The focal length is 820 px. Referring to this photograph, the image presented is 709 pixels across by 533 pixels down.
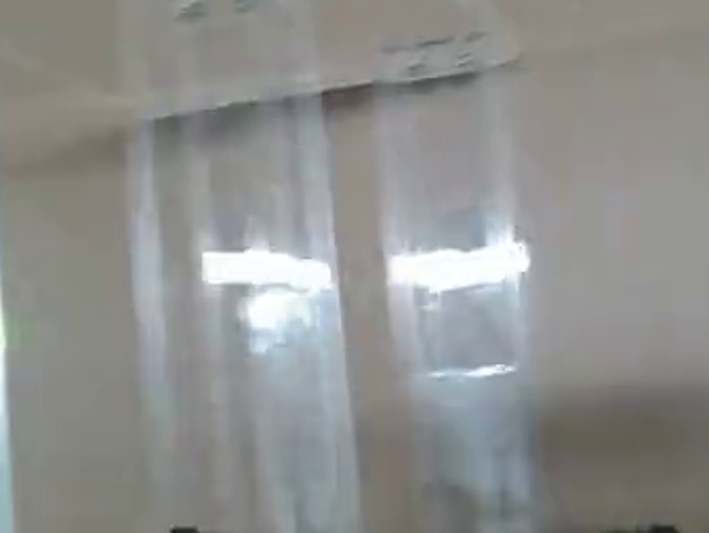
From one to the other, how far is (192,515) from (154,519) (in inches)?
0.69

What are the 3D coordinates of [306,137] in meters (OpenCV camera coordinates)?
(-0.019, -0.053, 0.347)

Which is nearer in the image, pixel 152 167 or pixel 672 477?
pixel 672 477

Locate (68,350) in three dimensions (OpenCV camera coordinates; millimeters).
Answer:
(-123, 37, 375)

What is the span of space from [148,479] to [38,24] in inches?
8.17

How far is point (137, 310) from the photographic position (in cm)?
36.6

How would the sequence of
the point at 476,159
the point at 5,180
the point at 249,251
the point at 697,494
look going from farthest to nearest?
the point at 5,180, the point at 249,251, the point at 476,159, the point at 697,494

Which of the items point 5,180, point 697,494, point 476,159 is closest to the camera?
point 697,494

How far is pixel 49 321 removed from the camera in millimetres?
379

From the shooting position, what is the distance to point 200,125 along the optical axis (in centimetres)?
36.2

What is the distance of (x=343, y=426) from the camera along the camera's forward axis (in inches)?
13.14

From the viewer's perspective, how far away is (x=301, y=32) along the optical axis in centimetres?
35.0

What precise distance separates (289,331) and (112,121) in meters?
0.123

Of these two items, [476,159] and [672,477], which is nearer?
[672,477]

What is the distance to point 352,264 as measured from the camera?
0.337 meters

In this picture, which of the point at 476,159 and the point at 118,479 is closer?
the point at 476,159

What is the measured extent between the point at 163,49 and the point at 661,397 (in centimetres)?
25.5

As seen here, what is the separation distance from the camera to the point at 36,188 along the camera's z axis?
0.385 metres

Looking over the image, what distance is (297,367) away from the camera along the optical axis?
34.1cm

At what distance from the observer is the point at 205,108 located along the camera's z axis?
0.361 meters

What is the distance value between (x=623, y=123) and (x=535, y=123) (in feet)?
0.113

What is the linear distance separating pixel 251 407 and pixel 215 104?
0.129 metres

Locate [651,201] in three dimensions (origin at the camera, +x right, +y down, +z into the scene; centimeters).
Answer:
(11.4, -2.5, 30.1)
